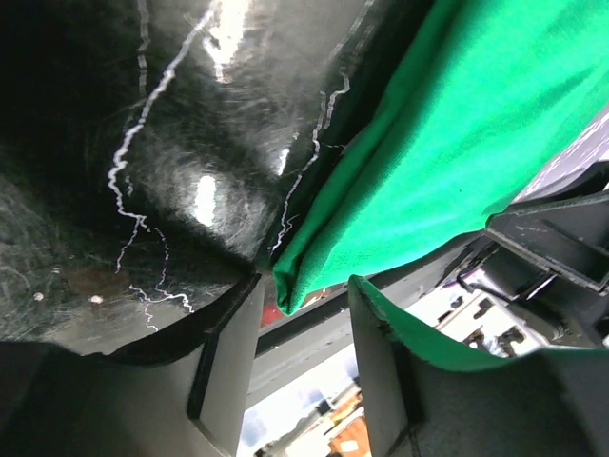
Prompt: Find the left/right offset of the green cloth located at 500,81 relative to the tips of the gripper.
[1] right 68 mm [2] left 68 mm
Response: 1

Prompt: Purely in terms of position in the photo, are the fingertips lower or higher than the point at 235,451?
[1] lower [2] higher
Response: 2

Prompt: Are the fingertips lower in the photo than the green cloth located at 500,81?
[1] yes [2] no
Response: 1

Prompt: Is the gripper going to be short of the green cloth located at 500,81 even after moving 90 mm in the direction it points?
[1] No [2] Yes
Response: 1

